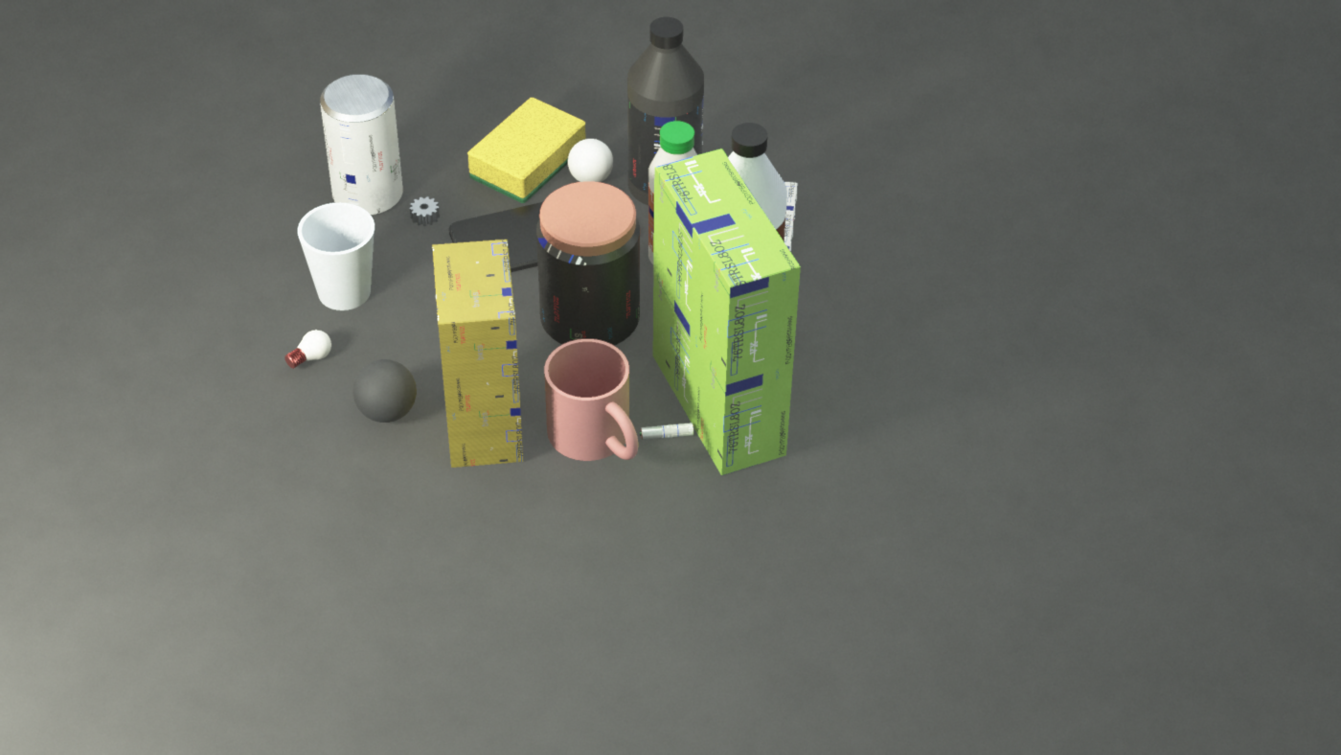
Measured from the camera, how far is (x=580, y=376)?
1904mm

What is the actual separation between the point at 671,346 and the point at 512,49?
498mm

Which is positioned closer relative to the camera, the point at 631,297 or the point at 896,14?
the point at 631,297

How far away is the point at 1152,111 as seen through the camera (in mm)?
2205

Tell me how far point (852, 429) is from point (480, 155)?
1.510ft

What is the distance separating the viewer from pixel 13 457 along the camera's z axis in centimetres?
187.8

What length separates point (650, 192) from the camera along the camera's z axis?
1988mm

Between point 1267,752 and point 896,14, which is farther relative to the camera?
point 896,14

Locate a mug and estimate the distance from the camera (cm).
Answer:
[589,417], 184.3 cm

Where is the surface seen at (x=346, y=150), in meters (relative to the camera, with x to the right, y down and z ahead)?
(-0.294, -0.206, 2.026)

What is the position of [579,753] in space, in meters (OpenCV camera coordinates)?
(-0.069, 0.283, 1.682)

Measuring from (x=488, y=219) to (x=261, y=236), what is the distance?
211mm

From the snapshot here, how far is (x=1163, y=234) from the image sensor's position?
208.4cm

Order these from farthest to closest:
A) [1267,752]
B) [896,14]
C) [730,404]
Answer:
[896,14] > [730,404] > [1267,752]

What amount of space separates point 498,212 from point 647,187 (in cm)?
14.1

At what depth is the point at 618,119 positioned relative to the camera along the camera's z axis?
2188mm

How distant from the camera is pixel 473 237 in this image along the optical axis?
2058 millimetres

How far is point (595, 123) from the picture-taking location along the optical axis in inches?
85.96

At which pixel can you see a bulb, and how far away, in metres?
[309,349], 1.941 metres
